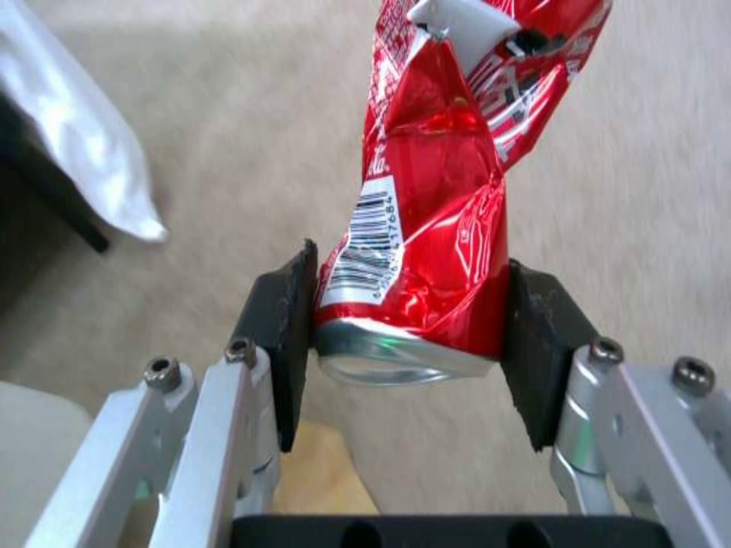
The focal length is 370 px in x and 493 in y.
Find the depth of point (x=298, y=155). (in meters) 0.632 m
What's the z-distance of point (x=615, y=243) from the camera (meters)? 0.400 m
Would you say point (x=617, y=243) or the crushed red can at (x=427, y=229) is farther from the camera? point (x=617, y=243)
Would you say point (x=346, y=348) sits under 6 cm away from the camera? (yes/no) no
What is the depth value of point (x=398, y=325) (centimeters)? 9.8 cm
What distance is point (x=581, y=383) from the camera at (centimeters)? 7.9 cm
